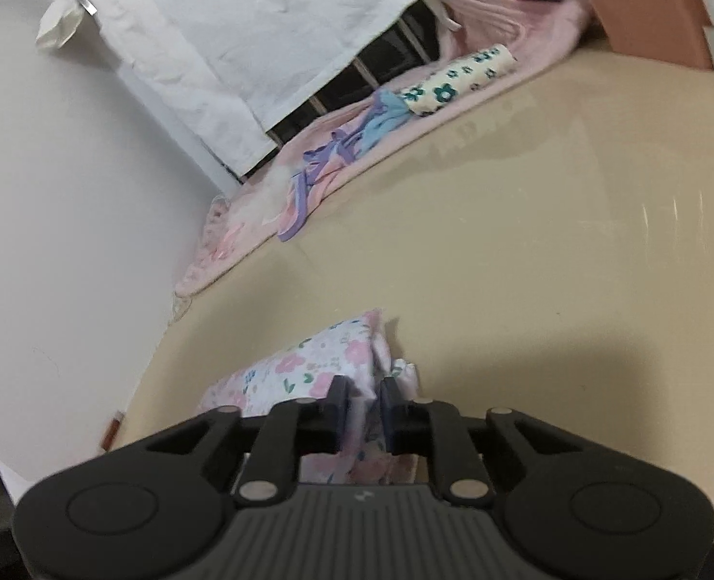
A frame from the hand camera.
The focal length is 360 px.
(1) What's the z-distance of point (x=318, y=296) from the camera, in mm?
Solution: 322 millimetres from the camera.
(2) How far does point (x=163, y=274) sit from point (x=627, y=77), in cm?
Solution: Roughly 84 centimetres.
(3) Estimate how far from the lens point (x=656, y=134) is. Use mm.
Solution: About 180 millimetres.
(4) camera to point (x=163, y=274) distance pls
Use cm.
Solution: Close to 69 centimetres.
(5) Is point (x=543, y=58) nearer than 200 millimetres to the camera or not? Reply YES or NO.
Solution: NO
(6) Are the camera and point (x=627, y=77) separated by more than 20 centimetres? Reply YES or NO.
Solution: YES
